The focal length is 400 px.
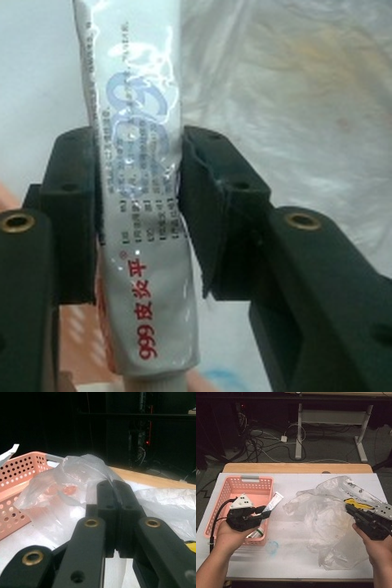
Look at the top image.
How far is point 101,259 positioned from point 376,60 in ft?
1.266

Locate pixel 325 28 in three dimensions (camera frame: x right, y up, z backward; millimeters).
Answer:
(124, 164, -422)

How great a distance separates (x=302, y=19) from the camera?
0.427 m

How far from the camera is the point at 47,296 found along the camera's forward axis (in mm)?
58

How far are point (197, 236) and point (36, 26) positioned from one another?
0.343m

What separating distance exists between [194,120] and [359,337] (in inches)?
10.88

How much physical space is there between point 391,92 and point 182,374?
36.1 centimetres

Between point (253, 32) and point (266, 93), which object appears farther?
point (253, 32)

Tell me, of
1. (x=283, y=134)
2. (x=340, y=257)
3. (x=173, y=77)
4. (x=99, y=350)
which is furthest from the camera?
(x=283, y=134)

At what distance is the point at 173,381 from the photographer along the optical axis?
0.085 m

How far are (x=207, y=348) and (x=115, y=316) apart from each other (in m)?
0.148

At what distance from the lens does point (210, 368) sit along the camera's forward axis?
8.57 inches

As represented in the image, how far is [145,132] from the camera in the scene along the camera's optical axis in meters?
0.097

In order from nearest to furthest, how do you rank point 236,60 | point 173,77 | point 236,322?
1. point 173,77
2. point 236,322
3. point 236,60

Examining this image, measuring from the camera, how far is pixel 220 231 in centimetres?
8.5

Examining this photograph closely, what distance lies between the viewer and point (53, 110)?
0.976 feet

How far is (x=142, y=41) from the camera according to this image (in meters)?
0.096

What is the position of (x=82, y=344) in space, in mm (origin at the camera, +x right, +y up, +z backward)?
(-54, -72, -188)

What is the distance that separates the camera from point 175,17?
9.9 cm

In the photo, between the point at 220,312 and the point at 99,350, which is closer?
the point at 99,350

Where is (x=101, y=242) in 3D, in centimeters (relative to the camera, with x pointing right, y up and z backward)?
(-2.3, -1.1, -9.5)

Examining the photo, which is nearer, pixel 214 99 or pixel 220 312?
pixel 220 312
